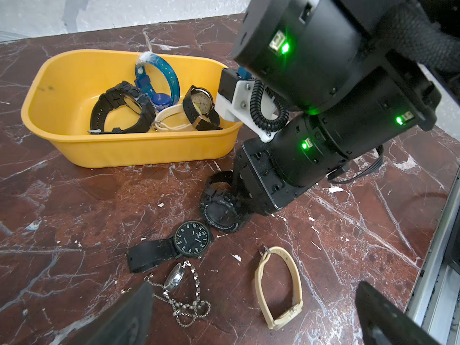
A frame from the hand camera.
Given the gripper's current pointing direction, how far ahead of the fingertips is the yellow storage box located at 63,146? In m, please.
0.142 m

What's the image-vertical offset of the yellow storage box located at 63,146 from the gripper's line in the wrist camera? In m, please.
0.021 m up

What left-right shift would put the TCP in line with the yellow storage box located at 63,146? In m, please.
0.204 m left

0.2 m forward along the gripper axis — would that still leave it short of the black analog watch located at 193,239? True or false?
false

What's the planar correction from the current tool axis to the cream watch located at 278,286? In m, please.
0.025 m right / 0.121 m down

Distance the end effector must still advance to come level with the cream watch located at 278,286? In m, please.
0.092 m

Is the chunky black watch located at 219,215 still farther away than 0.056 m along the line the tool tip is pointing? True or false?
true

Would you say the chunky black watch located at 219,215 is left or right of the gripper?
left

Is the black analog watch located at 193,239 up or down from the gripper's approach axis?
down

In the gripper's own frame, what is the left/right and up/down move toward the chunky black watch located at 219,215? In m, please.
0.044 m left / 0.055 m down

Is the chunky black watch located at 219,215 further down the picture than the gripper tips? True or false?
false

